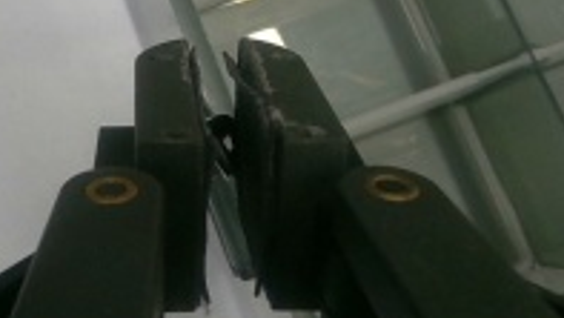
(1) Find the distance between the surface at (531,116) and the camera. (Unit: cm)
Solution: Its depth is about 15.0 cm.
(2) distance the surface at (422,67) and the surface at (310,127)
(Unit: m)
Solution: roughly 0.110 m
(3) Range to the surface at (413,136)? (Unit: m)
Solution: Roughly 0.179 m.
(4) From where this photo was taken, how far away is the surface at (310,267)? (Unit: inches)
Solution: Its depth is about 3.4 in.
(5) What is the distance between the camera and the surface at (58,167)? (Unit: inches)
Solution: Roughly 6.5 in from the viewpoint.
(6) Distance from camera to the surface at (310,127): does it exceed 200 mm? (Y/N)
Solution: N
